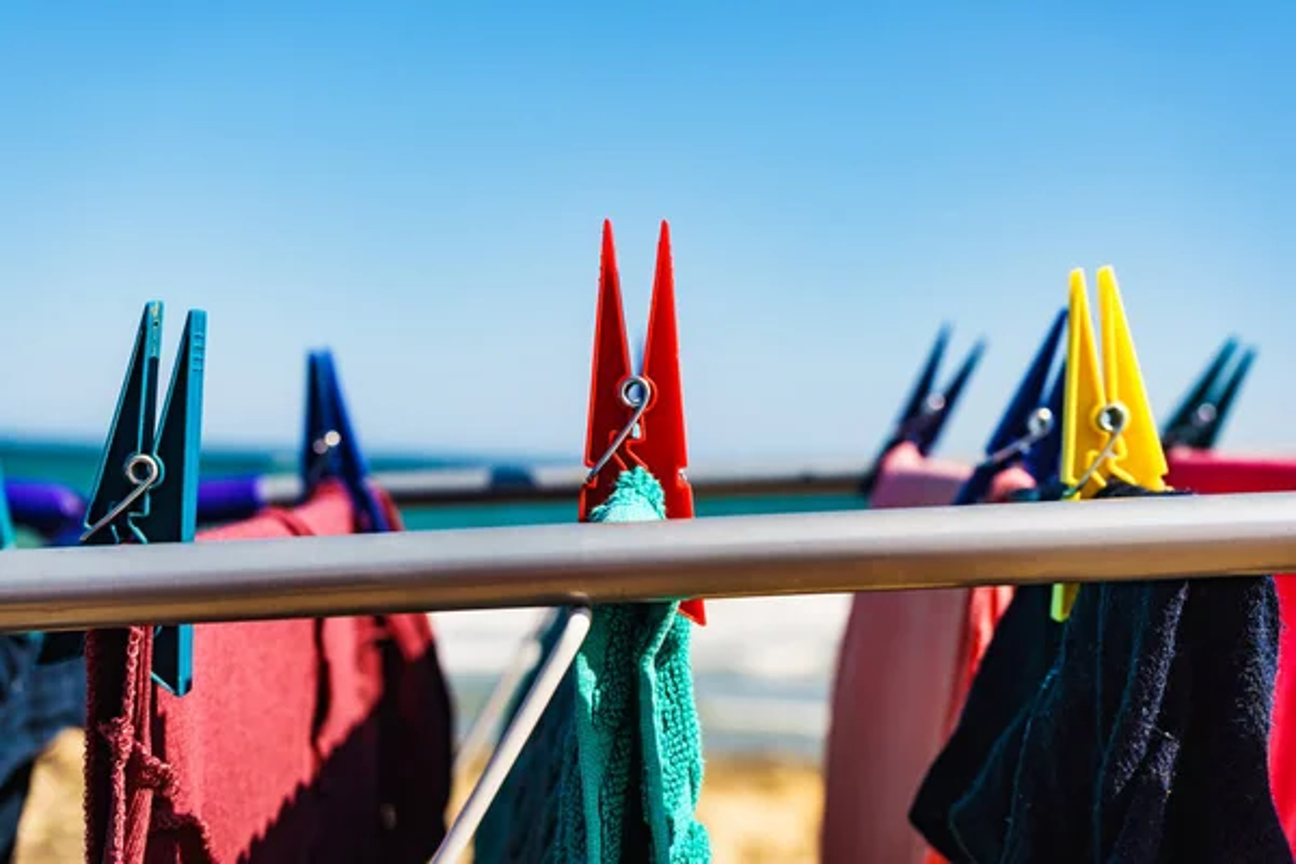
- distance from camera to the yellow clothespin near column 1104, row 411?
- 0.362 m.
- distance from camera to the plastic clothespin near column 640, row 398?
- 0.331 m.
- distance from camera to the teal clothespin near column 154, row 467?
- 0.321 m.
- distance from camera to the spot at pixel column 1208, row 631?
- 0.322 m.
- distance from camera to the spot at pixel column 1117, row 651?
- 0.332 m.
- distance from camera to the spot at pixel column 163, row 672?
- 0.325 m.
